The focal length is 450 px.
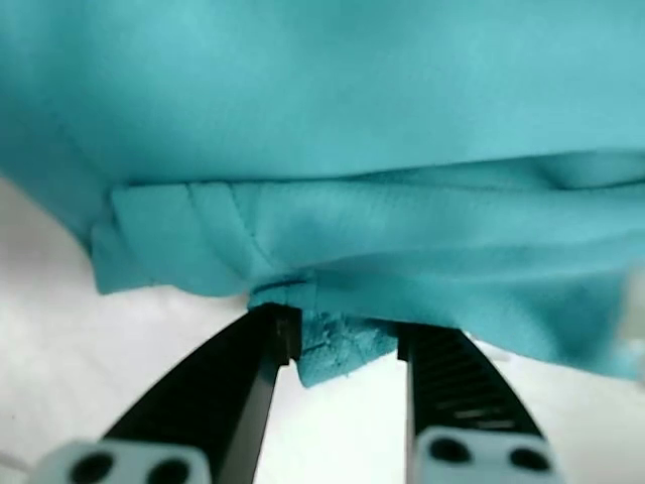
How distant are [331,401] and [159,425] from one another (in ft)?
0.215

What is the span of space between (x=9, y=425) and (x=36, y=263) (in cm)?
6.6

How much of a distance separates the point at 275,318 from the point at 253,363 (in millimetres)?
20

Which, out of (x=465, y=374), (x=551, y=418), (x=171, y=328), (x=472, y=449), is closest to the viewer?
(x=472, y=449)

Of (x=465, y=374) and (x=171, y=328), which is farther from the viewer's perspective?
(x=171, y=328)

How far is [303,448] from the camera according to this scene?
0.149 m

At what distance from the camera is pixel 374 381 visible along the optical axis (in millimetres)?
133

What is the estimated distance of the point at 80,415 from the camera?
13.5 centimetres

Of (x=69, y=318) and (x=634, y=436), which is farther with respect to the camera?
(x=634, y=436)

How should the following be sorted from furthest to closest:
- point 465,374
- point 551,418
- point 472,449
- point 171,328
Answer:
point 551,418 > point 171,328 > point 465,374 > point 472,449

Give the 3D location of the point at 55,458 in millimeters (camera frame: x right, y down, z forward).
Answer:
(-41, 33, 70)

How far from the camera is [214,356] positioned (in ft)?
0.337

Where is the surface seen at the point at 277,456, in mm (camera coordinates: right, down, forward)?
(-15, 71, 151)

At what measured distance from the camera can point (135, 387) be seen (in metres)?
0.129

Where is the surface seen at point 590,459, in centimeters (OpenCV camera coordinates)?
(9.3, 7.6, 15.8)

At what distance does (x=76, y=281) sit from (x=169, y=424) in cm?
4.7

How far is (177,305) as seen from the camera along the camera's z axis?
115mm

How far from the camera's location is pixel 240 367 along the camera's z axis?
0.099 metres

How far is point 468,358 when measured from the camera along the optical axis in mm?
102

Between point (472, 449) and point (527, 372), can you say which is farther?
point (527, 372)

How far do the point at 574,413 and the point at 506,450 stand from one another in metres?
0.088

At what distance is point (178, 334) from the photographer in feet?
0.392

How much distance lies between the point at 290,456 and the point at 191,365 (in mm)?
71
